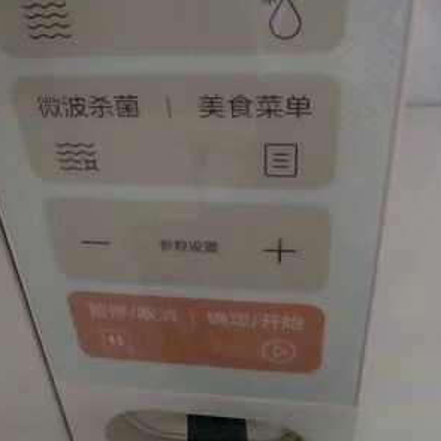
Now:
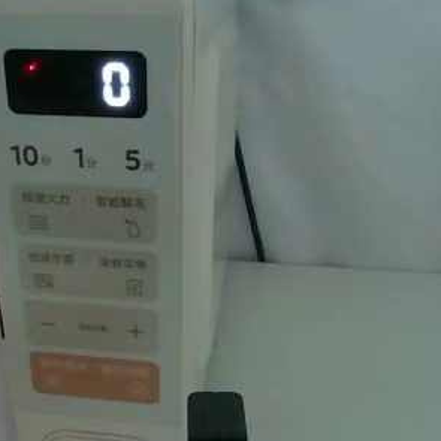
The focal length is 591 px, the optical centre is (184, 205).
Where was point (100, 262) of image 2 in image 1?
[202, 108]
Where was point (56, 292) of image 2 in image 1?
[106, 179]
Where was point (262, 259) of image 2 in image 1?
hidden
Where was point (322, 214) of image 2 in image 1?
out of view
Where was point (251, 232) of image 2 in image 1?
hidden
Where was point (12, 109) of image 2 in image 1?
out of view
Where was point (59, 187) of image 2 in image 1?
out of view
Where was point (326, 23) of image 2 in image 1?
out of view
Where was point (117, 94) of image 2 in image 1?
out of view
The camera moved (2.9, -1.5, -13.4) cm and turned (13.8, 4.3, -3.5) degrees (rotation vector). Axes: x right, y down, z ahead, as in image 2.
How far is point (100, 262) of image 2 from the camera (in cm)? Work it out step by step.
Match in image 1: (202, 108)
Lens distortion: small
Corrected for the turn = (202, 108) rotated by (-13.8, -4.3, 3.5) degrees = (159, 251)
Shift in x = 159 − 100 = 59 px
Pixels from centre = 159 − 184 = -25 px
Depth = (focal length × move right − pixels from centre × move ahead) / shift = (591 × 2.9 − (-25) × (-13.4)) / 59 = (1713.9 − 335) / 59 = 1378.9 / 59 = 23.4 cm
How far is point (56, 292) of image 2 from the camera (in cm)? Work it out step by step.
Match in image 1: (106, 179)
Lens distortion: small
Corrected for the turn = (106, 179) rotated by (-13.8, -4.3, 3.5) degrees = (56, 317)
Shift in y = 317 − 292 = 25 px
Pixels from centre = 317 − 205 = 112 px
Depth = (focal length × move down − pixels from centre × move ahead) / shift = (591 × (-1.5) − 112 × (-13.4)) / 25 = (-886.5 − (-1500.8)) / 25 = 614.3 / 25 = 24.6 cm
